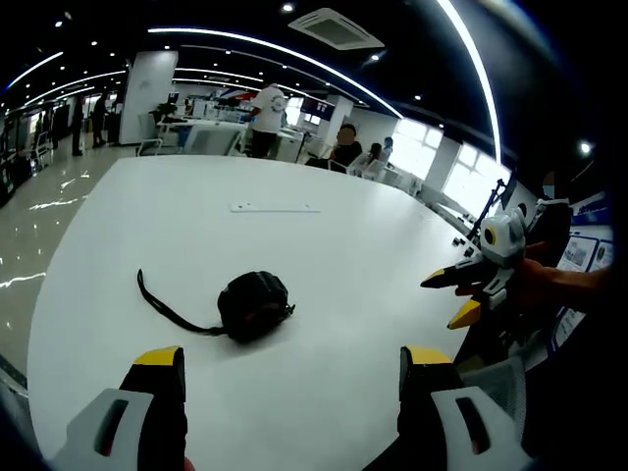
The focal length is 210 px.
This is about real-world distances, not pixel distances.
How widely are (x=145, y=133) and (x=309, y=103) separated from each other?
4.613 meters

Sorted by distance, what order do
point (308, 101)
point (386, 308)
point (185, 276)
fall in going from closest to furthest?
point (185, 276), point (386, 308), point (308, 101)

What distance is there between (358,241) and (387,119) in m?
6.252

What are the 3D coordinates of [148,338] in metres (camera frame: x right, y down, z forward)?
(-0.199, 0.118, 0.201)

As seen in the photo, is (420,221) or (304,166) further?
(304,166)

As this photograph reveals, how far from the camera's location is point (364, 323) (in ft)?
1.086

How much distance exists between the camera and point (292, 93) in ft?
17.879

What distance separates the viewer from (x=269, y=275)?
0.251 meters

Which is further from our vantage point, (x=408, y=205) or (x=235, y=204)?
(x=408, y=205)

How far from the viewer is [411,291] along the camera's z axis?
0.442 meters

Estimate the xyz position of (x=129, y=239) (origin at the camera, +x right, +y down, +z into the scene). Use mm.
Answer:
(-347, -17, 317)

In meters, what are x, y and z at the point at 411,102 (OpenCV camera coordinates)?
(2.881, -3.748, 3.783)

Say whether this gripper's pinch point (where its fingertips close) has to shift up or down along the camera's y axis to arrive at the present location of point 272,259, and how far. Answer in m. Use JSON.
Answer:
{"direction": "up", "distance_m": 0.036}

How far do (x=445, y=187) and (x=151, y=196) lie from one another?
5407 millimetres

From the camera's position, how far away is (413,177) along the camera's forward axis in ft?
14.026

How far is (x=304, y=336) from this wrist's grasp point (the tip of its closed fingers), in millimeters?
182

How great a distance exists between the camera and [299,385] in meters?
0.220

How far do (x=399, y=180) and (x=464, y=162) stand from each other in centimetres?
180.6

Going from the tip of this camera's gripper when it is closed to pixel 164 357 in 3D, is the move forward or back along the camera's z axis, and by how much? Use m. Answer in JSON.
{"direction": "back", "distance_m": 0.042}

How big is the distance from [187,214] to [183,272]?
0.194m

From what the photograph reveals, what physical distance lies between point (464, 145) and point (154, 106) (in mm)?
7324

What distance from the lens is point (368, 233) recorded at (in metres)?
0.631

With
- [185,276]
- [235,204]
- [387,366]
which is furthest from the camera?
[235,204]

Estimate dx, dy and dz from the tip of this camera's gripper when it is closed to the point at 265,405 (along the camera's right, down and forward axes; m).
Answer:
(-0.043, 0.124, 0.072)

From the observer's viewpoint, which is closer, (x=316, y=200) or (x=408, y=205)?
(x=316, y=200)

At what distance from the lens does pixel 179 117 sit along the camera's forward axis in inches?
107.94

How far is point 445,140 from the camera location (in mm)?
3662
